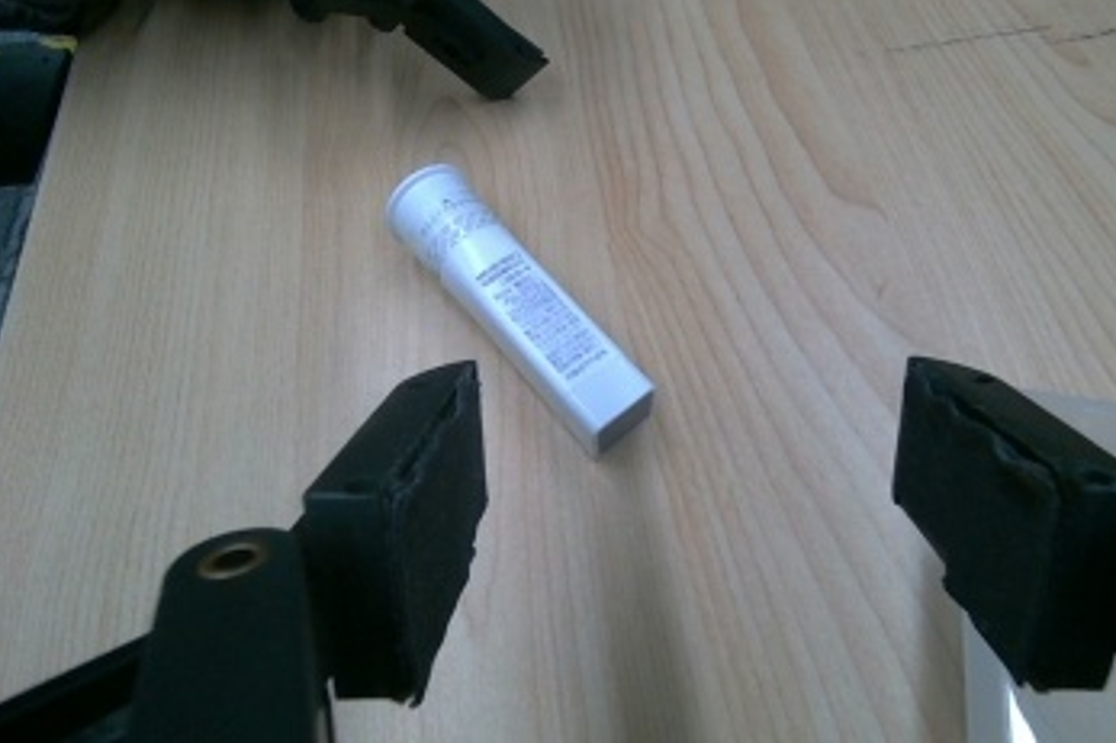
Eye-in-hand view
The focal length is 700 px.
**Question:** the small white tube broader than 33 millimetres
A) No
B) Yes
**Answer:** A)

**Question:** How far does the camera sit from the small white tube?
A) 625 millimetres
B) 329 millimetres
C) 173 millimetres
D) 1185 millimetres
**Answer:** C)

